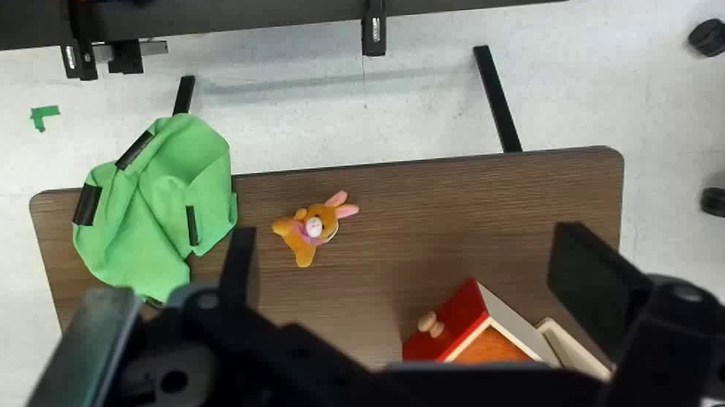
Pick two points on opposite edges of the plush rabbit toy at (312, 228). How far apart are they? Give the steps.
True size ≈ 7.7 cm
Opposite edges: (288, 245), (348, 204)
Size in pixels = sqrt((348 - 288)^2 + (245 - 204)^2) = 73 px
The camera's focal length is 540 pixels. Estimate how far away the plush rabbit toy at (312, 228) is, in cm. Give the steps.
Depth = focal length * true size / size in pixels = 540 * 7.7 / 73 = 57.0 cm
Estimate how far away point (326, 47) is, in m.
1.203
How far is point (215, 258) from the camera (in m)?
0.620
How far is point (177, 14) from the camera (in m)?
0.536
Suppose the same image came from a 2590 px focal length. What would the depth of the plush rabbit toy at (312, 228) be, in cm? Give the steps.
Depth = focal length * true size / size in pixels = 2590 * 7.7 / 73 = 273.2 cm
